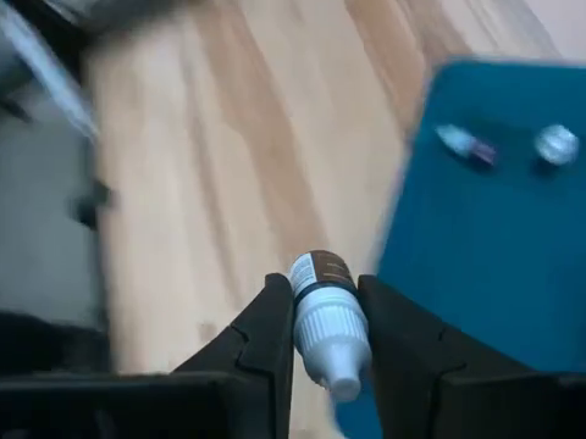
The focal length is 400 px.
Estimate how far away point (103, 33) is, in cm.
51.0
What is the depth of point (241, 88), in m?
0.416
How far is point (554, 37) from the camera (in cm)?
30.9
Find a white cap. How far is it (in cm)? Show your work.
Pixel: (330, 323)
Endpoints: (328, 284), (336, 399)
Size in pixels = √((336 - 328)² + (399 - 284)²) = 115 px
True size ≈ 2.5 cm
Depth = focal length × true size / size in pixels = 400 × 2.5 / 115 = 8.7 cm
